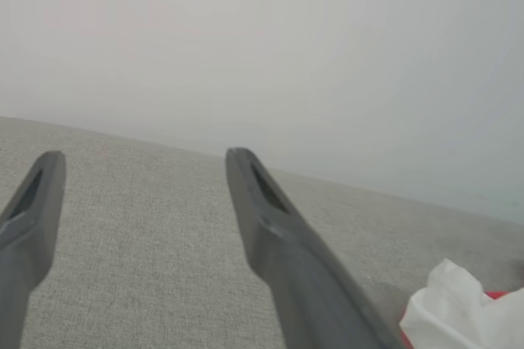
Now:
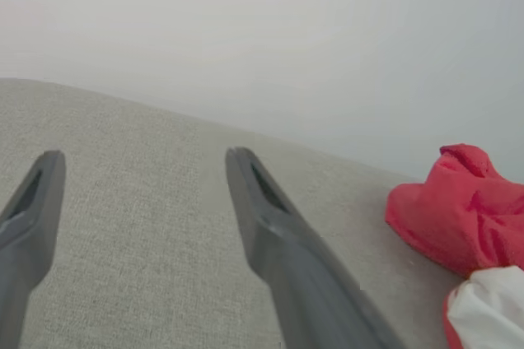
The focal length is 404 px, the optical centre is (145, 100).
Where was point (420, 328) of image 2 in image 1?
hidden
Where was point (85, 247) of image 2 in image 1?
[53, 287]
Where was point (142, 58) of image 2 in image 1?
[108, 89]
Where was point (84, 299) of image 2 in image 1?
[53, 339]
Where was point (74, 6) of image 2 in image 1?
[38, 41]
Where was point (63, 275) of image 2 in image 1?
[32, 317]
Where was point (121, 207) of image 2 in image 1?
[88, 243]
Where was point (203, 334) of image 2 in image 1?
out of view
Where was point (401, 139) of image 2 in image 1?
[359, 154]
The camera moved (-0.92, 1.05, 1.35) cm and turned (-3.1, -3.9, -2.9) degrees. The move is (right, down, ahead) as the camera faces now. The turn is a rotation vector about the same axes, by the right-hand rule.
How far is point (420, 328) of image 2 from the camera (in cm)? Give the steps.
Same point in image 1: hidden, so can't triangulate
Depth ≈ 25.0 cm
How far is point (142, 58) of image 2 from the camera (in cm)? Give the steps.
Same point in image 1: (108, 89)
Lens distortion: small
Without the rotation = (108, 89) rotated by (3.1, 3.9, 2.9) degrees = (137, 66)
Shift in y = 66 - 58 = 8 px, too small to triangulate
Depth ≈ 60.2 cm
